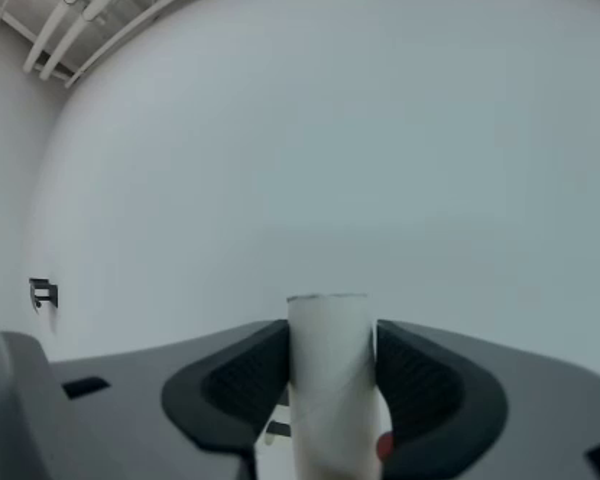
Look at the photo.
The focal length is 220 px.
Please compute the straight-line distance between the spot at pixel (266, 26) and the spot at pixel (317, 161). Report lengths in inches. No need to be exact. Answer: Around 19 inches.
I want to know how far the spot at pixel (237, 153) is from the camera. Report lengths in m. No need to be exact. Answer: Maybe 0.40 meters.
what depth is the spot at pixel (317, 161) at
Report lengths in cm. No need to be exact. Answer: Its depth is about 35 centimeters.
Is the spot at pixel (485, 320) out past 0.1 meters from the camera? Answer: Yes
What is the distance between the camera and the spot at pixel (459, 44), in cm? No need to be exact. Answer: 27 centimeters, roughly.
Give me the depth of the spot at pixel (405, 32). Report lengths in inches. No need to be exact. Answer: About 12 inches.
